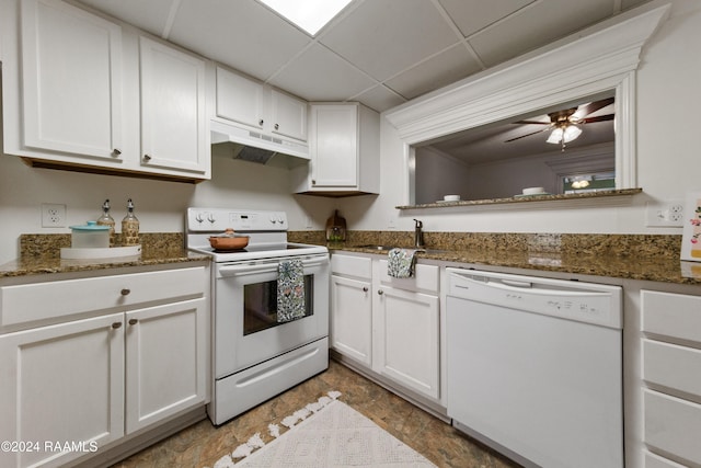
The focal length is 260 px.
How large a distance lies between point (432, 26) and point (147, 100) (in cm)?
163

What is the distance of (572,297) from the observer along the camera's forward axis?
1009mm

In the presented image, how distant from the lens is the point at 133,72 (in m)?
1.44

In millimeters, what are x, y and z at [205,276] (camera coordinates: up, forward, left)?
(-234, 1438, 795)

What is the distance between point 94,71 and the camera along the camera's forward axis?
1.32 m

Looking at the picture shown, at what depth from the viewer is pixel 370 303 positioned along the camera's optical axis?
1.82 meters

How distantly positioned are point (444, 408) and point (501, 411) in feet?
1.19

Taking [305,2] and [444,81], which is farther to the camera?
[444,81]

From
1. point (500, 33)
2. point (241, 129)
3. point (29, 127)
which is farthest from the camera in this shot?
point (241, 129)

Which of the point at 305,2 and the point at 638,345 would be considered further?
the point at 305,2

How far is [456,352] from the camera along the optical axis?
1.36 meters

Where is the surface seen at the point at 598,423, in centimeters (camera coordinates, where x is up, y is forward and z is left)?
(-70, 97, -92)

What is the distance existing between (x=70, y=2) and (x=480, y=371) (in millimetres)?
2669

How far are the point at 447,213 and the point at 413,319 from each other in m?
0.91

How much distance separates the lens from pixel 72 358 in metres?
1.08

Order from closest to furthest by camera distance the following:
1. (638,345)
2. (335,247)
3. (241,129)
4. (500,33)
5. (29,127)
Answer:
1. (638,345)
2. (29,127)
3. (500,33)
4. (241,129)
5. (335,247)

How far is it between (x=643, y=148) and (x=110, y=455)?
295 centimetres

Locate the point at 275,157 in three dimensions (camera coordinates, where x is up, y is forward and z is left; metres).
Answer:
(0.65, 2.21, 0.63)

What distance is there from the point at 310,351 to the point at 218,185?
4.66 feet

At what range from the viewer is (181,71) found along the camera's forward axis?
1.59m

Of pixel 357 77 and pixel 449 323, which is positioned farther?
pixel 357 77

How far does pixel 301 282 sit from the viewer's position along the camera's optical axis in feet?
5.57

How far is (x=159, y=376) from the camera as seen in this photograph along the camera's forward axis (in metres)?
1.29
